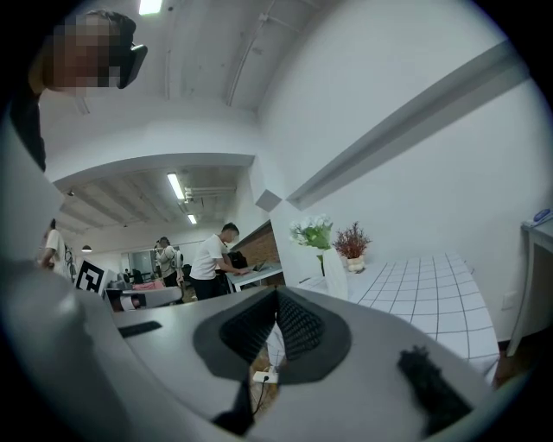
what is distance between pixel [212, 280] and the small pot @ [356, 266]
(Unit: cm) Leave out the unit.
162.8

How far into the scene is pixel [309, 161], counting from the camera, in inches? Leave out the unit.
36.6

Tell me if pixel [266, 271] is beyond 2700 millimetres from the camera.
no

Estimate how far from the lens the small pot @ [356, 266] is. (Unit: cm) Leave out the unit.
64.0

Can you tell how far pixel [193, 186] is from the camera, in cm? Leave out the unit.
331.5

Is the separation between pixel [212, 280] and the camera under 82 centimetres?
no

